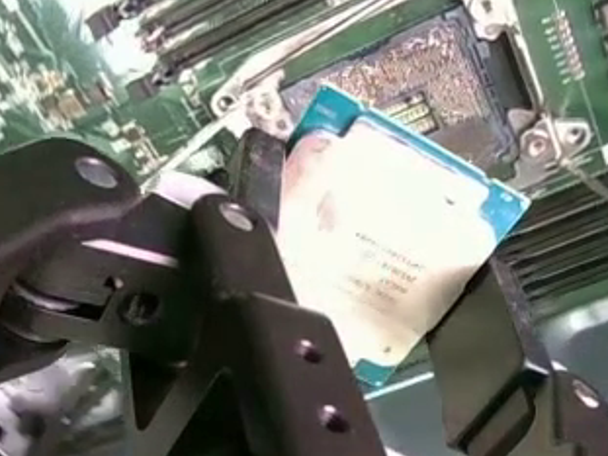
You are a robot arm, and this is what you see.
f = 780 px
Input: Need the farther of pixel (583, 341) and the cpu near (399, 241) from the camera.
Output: Pixel (583, 341).
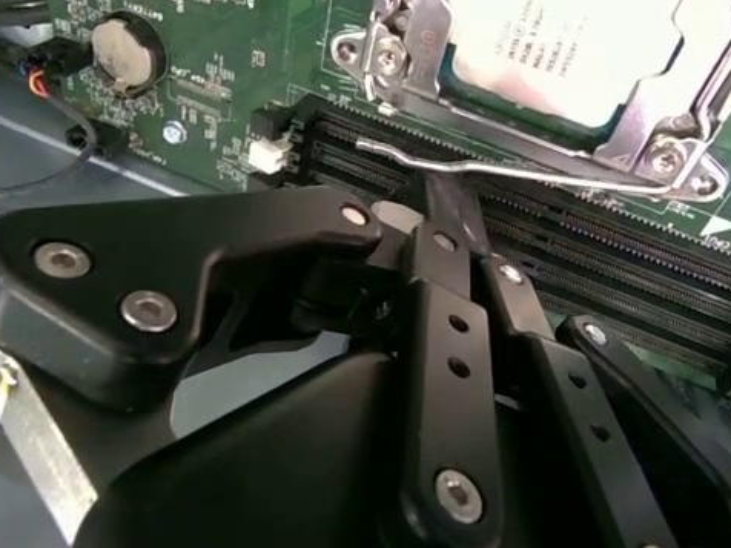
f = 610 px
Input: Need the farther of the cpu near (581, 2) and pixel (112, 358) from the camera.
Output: The cpu near (581, 2).
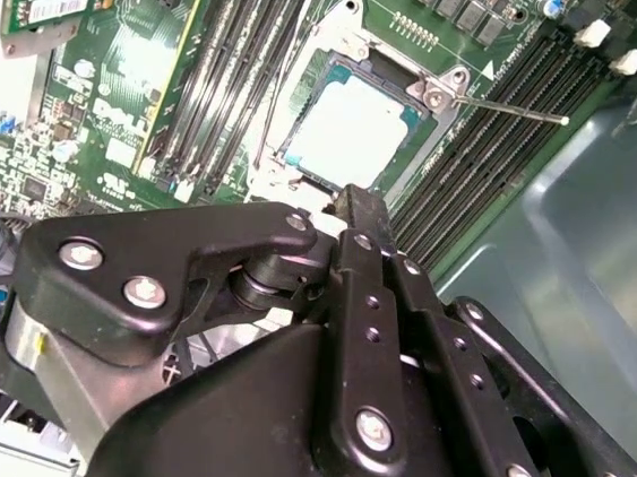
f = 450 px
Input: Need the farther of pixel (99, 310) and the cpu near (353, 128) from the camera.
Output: The cpu near (353, 128).
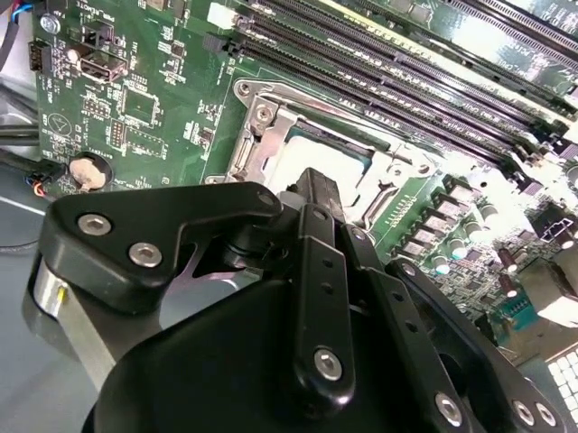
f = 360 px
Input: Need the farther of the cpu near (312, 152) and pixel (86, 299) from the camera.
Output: The cpu near (312, 152).
